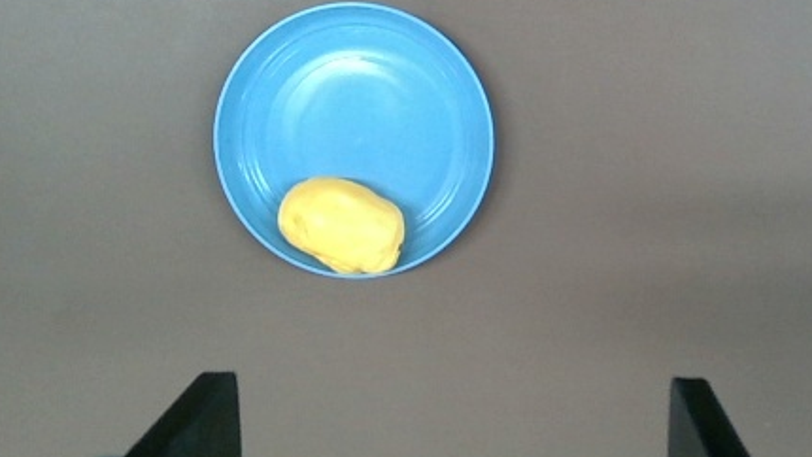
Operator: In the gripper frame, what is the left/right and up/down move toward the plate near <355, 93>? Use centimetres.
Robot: 9.8 centimetres left, 3.9 centimetres up.
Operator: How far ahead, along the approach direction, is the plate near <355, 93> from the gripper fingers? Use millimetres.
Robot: 385 millimetres.
